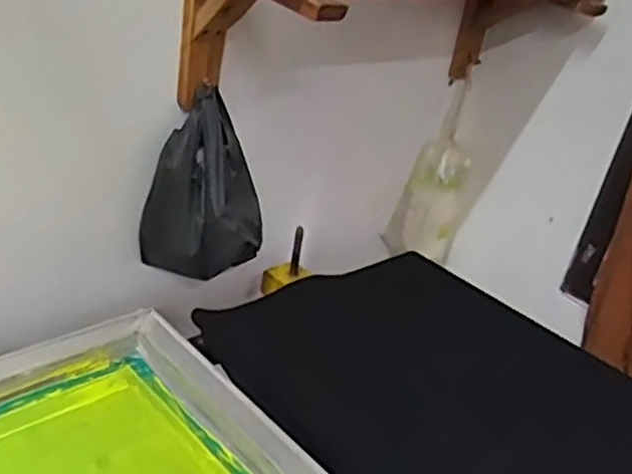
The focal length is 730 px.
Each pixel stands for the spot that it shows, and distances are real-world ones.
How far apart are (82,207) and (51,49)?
0.226 m

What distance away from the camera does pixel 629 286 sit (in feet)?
3.778

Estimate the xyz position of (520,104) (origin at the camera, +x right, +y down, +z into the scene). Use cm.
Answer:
(34.6, -22.3, 123.0)

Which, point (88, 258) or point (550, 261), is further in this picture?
point (550, 261)

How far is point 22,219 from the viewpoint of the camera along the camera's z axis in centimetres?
99.0

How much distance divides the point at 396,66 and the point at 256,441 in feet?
2.439

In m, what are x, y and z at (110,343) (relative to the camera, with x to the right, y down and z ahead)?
(-0.224, 0.116, 0.785)

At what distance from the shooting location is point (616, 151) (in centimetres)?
111.1

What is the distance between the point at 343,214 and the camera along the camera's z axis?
1293 mm

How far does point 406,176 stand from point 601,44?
15.08 inches

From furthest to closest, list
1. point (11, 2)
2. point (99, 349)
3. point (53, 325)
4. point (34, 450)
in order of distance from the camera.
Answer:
1. point (53, 325)
2. point (11, 2)
3. point (99, 349)
4. point (34, 450)

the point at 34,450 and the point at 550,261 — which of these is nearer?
the point at 34,450

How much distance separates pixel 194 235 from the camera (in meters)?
0.894

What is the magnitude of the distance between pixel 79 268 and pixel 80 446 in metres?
0.431

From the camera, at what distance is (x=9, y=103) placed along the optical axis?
3.063 ft

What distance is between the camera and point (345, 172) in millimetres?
1284

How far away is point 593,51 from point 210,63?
617mm

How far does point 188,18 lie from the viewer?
2.782 ft

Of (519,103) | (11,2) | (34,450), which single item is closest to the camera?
(34,450)

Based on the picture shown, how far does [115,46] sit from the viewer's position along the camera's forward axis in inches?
39.25

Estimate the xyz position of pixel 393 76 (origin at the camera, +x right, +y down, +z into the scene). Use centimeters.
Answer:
(13.2, -27.3, 123.7)

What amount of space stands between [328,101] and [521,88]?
32.4cm

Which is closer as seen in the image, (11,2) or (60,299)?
(11,2)
